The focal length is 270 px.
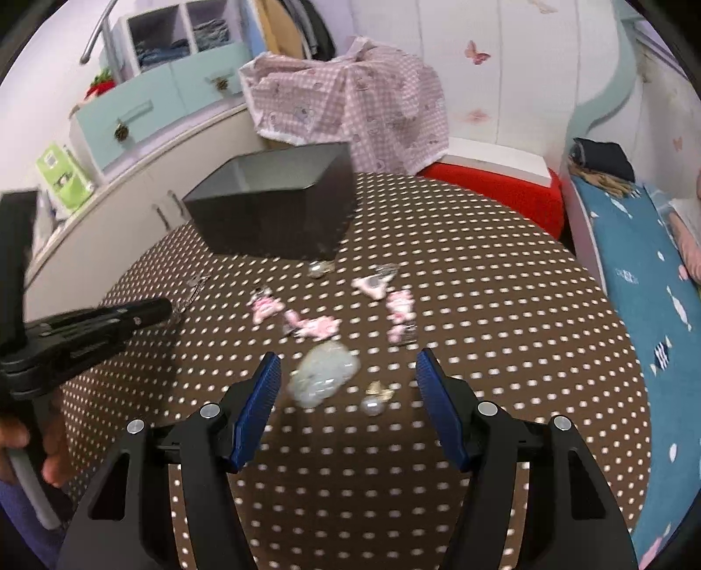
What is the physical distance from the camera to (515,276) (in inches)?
6.97

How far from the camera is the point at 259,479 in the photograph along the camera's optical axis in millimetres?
117

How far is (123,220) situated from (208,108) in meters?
0.539

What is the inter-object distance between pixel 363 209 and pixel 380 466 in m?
0.225

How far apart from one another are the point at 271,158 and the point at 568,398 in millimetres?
309

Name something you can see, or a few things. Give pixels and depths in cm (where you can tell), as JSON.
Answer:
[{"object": "red stool", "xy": [495, 189], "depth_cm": 99.2}, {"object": "bed", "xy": [635, 246]}, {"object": "small pearl earring", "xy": [373, 401], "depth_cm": 13.5}]

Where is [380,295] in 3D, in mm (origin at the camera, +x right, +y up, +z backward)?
(23, -2, -180)

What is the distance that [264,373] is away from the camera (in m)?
0.098

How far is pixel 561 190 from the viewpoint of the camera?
0.949m

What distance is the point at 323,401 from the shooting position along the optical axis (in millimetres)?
144

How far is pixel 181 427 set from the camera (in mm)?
63

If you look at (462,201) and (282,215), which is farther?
(462,201)

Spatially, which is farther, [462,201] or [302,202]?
[462,201]

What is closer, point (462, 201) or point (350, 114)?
point (462, 201)

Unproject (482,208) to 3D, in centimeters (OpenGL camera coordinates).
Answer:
(13.6, 8.4, -23.6)

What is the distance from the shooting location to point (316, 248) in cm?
21.0

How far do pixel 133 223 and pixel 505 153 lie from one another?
1.546 meters

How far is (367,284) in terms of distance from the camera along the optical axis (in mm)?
187
